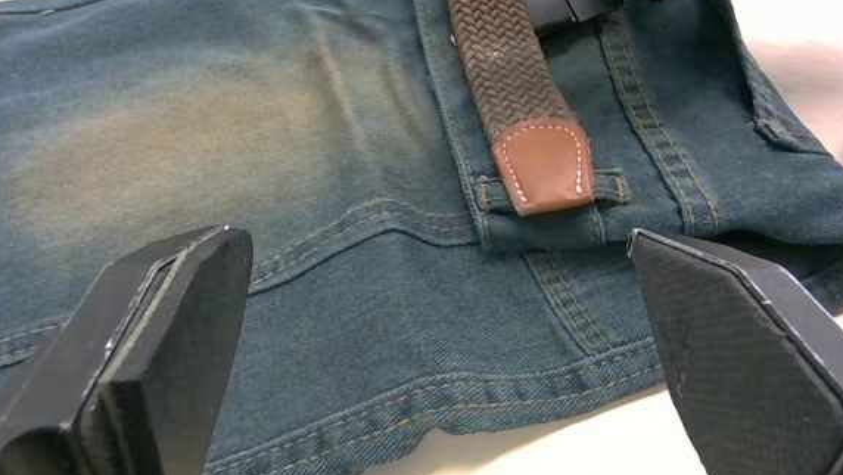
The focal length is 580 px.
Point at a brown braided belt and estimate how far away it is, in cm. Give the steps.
Pixel: (540, 142)
Opposite edges: (472, 89), (544, 64)
Size in the image = √((544 - 472)² + (89 - 64)²) = 76 px
True size ≈ 2.9 cm
Distance = focal length · true size / size in the image = 580 · 2.9 / 76 = 22.1 cm
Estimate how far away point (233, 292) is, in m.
0.094
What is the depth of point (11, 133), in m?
0.262
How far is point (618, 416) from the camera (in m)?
0.184
